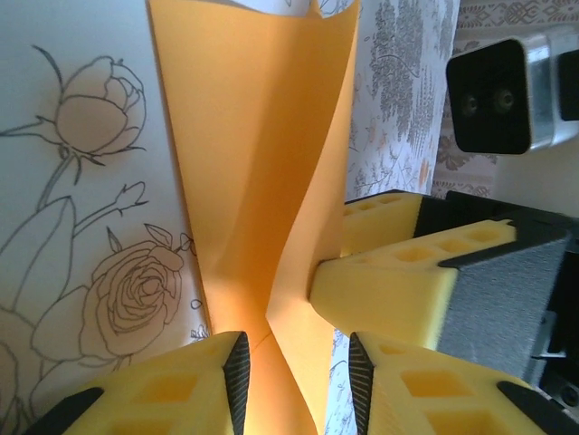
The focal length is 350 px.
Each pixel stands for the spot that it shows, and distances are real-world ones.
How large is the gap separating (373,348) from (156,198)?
58 mm

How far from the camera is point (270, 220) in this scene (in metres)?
0.109

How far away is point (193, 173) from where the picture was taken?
8.5 cm

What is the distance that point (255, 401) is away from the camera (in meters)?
0.117

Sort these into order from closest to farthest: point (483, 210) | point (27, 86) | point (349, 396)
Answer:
1. point (27, 86)
2. point (483, 210)
3. point (349, 396)

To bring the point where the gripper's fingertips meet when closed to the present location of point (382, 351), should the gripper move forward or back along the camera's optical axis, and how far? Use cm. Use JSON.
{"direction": "back", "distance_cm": 1.7}

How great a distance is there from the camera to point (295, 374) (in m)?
0.112

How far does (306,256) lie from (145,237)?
47mm

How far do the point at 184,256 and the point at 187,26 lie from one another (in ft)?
0.174

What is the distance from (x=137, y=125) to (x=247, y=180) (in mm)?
37

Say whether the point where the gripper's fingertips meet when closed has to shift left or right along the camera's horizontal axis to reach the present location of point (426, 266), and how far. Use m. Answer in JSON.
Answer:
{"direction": "right", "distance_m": 0.033}

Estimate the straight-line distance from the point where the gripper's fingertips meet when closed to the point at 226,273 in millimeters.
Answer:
29

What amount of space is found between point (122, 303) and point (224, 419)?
0.104ft

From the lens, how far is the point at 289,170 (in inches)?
4.29

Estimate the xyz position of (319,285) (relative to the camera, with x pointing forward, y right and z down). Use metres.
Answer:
(0.107, 0.008, 0.020)

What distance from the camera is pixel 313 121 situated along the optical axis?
0.109m

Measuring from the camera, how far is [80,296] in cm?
6.6

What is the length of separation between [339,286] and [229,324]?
3.5 centimetres

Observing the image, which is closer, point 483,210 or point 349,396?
point 483,210

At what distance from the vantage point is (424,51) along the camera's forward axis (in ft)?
1.082

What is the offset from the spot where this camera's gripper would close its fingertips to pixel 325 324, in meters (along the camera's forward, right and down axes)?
(0.026, 0.009, 0.002)

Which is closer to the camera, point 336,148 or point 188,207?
point 188,207

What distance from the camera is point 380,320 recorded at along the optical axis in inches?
3.80

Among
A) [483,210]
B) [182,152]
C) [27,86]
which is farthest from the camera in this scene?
[483,210]

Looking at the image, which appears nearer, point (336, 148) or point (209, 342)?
point (209, 342)

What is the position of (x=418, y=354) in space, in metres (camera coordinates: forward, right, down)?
(0.074, 0.027, 0.029)

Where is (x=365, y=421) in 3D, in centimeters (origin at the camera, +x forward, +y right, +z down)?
(7.7, 1.6, 4.5)
